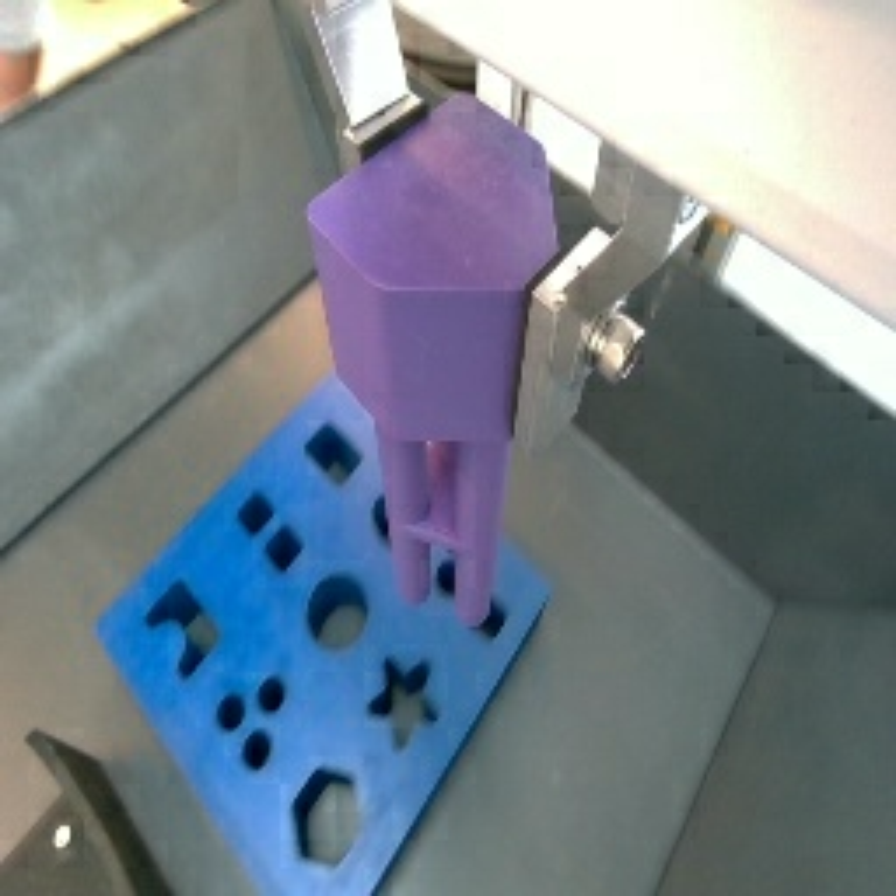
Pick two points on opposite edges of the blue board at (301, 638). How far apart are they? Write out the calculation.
True size ≈ 22.8 cm
Endpoints: (184, 528), (444, 773)
Size in the image = sqrt((444 - 184)^2 + (773 - 528)^2) = 357 px
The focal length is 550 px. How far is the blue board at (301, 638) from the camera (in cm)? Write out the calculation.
Distance = focal length * true size / size in the image = 550 * 22.8 / 357 = 35.1 cm
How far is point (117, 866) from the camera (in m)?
0.307
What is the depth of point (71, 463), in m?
0.466
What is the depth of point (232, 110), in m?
0.530
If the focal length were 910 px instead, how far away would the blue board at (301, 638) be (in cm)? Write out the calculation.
Distance = focal length * true size / size in the image = 910 * 22.8 / 357 = 58.1 cm
